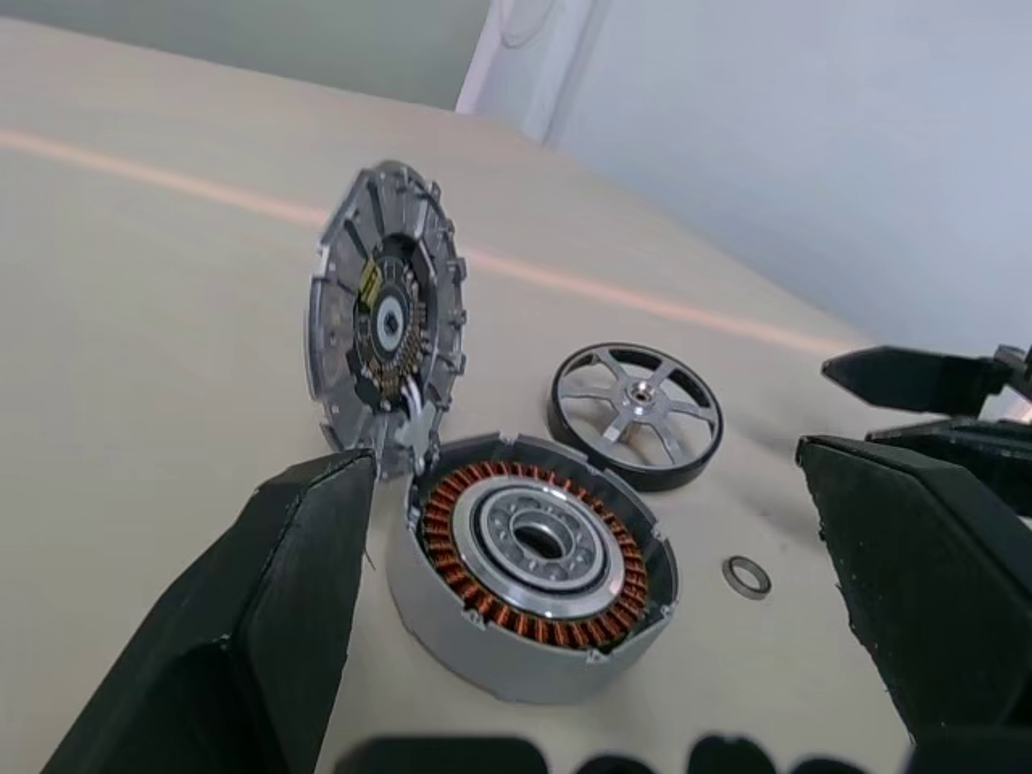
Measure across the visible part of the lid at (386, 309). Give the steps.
Physical size ≈ 7.7 cm
Edges: (381, 476), (391, 162)
Size in the image = sqrt((391 - 381)^2 + (476 - 162)^2) = 314 px
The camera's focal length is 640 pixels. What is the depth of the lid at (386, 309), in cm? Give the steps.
Depth = focal length * physical size / size in the image = 640 * 7.7 / 314 = 15.7 cm
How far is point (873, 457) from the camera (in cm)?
8.7
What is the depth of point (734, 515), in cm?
27.0
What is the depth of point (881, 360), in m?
0.29
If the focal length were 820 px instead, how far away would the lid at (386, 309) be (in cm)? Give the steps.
Depth = focal length * physical size / size in the image = 820 * 7.7 / 314 = 20.1 cm
